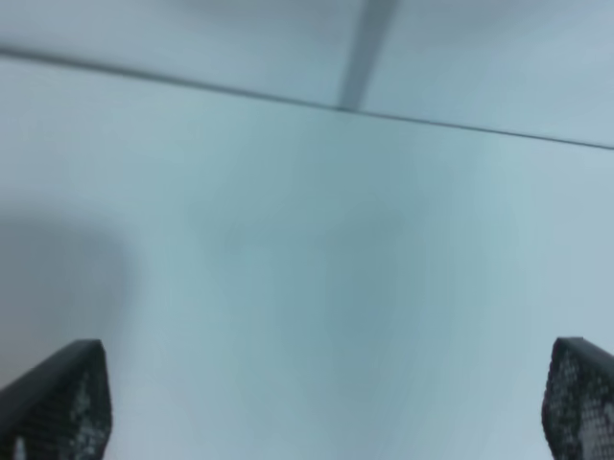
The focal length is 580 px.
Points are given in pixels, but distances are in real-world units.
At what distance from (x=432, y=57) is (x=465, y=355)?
171mm

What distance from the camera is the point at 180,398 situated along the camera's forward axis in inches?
13.06

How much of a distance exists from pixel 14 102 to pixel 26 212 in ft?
0.214

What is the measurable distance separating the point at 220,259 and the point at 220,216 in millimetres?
26

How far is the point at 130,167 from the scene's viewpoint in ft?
1.123

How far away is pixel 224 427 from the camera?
33.1 centimetres

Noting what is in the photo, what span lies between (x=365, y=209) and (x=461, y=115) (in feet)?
0.270

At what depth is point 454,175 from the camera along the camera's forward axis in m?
0.361

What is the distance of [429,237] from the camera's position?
13.91 inches

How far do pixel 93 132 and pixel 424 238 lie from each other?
20.4cm

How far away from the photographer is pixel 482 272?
1.153 feet

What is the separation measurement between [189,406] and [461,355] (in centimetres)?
15.9

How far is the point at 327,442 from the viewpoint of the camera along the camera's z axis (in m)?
0.333

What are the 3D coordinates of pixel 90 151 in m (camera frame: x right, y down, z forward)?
(-0.126, -0.046, 0.339)

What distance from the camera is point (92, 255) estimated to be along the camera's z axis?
0.333 metres

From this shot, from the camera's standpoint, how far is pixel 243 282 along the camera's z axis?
34.3 cm

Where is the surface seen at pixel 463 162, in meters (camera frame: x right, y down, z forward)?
(0.096, -0.042, 0.363)

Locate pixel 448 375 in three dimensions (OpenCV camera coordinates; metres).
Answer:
(0.081, 0.084, 0.341)
